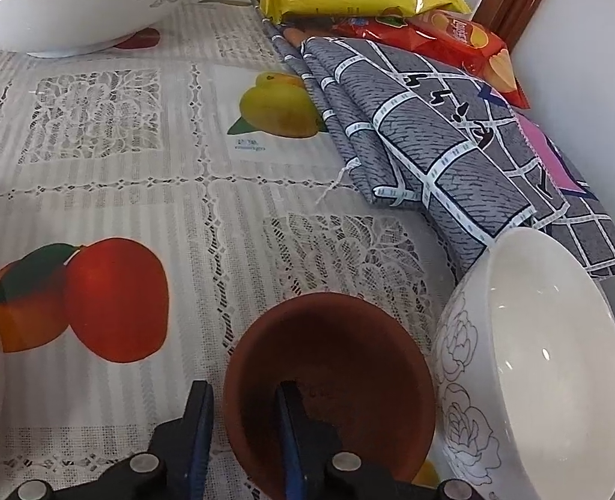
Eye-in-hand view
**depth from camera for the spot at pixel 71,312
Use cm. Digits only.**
11.6

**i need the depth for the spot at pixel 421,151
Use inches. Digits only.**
6.6

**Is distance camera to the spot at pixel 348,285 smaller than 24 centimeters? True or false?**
True.

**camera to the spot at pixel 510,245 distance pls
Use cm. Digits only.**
13.4

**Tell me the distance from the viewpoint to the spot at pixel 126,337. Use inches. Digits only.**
4.7

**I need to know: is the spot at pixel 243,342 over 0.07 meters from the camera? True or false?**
True.

